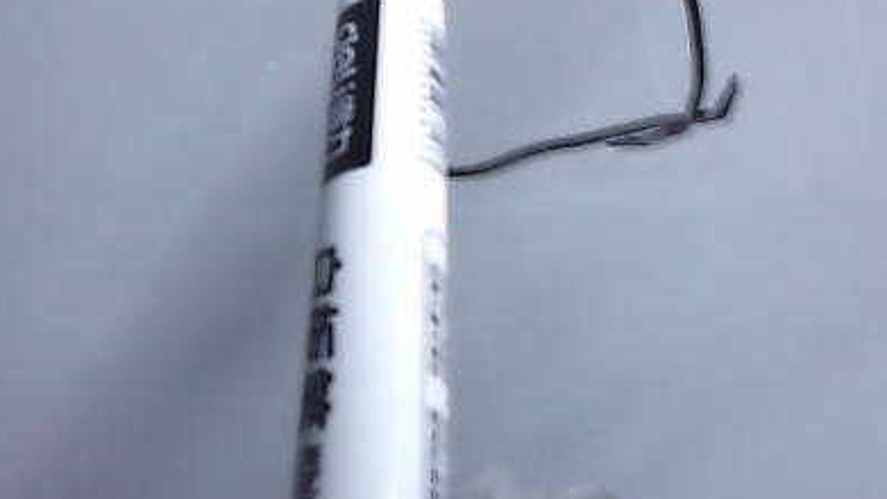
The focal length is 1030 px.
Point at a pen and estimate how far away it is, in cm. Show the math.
Pixel: (373, 289)
Edge pixels: (314, 289), (442, 302)
Size in the image = sqrt((442 - 314)^2 + (302 - 289)^2) = 129 px
Real size ≈ 1.4 cm
Distance = focal length * real size / size in the image = 1030 * 1.4 / 129 = 11.2 cm
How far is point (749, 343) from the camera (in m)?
0.246
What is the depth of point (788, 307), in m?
0.238
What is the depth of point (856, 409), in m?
0.247
